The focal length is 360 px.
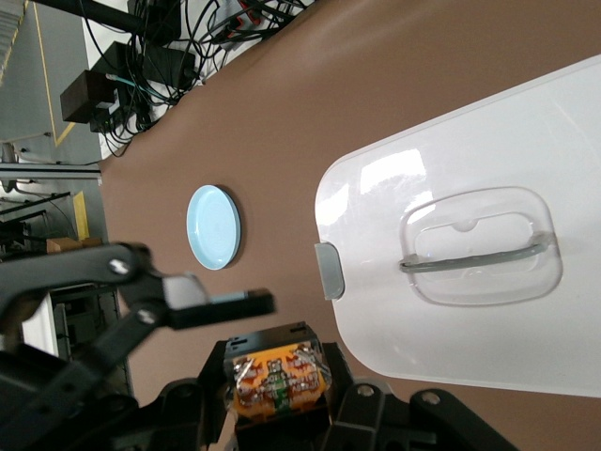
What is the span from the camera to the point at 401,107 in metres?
0.504

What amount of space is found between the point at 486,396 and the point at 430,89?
404 mm

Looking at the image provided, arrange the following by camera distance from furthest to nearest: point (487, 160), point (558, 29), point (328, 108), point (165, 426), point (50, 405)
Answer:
point (328, 108) → point (558, 29) → point (487, 160) → point (50, 405) → point (165, 426)

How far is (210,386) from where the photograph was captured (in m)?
0.124

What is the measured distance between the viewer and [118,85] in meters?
0.993

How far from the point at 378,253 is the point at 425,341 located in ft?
0.309

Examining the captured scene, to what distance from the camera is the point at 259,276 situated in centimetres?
72.8

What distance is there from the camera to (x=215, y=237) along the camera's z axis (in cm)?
80.0

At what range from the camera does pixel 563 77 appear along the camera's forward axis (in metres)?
0.255

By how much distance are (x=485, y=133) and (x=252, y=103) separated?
0.504 m

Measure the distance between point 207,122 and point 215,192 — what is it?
161 mm

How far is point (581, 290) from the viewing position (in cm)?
26.0

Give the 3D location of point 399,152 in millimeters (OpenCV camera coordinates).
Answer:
(91, -70, 343)

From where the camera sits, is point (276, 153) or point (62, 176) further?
point (62, 176)

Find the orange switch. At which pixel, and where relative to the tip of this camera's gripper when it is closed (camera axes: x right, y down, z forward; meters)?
(278, 381), offset (0.003, -0.009, -0.045)

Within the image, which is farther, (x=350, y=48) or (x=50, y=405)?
(x=350, y=48)

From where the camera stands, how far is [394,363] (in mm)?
367

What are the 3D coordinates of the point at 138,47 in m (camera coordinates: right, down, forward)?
(-0.432, -0.472, 0.947)
